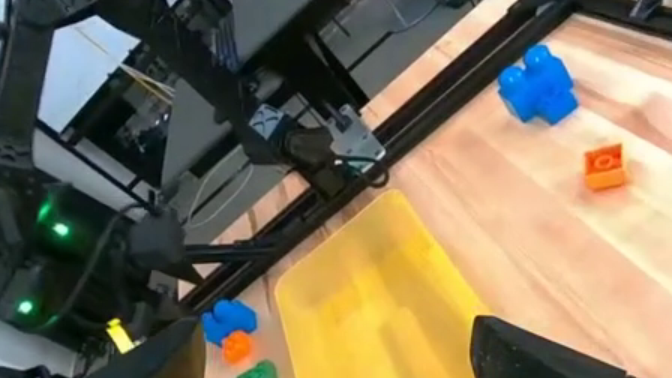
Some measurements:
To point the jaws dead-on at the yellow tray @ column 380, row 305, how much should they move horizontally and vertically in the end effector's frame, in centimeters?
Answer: 8.0 centimeters to the right / 19.1 centimeters down
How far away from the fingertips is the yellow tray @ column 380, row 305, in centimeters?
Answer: Approximately 44.8 centimeters
